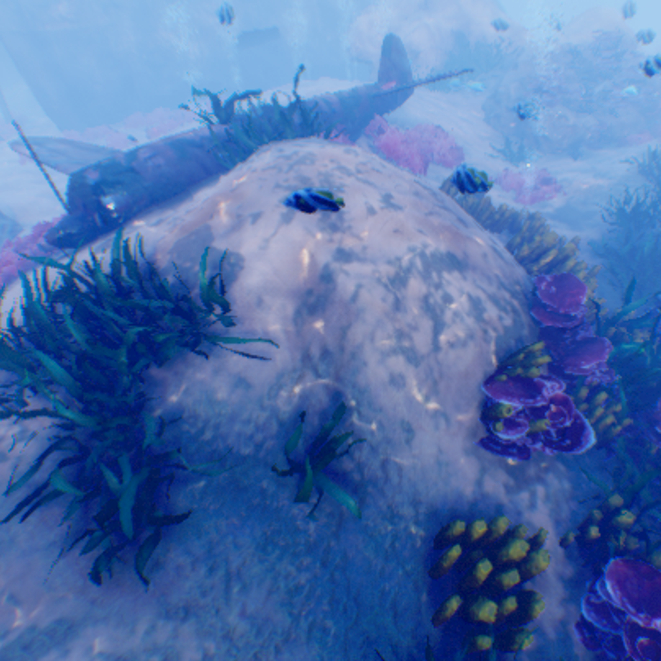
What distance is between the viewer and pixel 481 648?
4.60m

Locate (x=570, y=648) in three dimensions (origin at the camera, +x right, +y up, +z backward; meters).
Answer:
(2.38, -3.13, -4.98)

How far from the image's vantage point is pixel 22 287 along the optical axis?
8394mm

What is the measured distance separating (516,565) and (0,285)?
30.4 feet

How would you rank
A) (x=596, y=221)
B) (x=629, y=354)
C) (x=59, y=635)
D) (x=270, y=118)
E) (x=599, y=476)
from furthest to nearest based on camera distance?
(x=596, y=221) → (x=270, y=118) → (x=629, y=354) → (x=599, y=476) → (x=59, y=635)

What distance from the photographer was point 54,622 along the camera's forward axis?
4.77 metres

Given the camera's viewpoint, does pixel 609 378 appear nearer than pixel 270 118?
Yes

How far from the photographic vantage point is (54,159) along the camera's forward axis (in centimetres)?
1295

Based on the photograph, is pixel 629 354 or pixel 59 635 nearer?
pixel 59 635

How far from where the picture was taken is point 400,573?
17.2ft

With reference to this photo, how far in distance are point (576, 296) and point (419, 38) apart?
20.1 meters

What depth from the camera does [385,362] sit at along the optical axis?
597cm

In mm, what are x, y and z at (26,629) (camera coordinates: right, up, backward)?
(-2381, -2387, -4709)

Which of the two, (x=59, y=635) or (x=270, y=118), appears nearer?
(x=59, y=635)

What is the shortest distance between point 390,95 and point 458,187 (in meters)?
9.16

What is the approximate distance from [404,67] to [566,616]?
14744 mm

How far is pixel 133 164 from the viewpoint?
8975 mm

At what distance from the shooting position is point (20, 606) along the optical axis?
15.7 feet

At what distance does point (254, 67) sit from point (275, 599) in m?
27.8

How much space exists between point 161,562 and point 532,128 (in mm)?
18746

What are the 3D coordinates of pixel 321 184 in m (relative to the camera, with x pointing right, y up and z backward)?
(-0.07, 1.94, -6.89)

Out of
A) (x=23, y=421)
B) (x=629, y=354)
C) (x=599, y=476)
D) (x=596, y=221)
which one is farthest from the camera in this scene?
(x=596, y=221)

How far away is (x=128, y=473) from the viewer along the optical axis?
16.6 ft
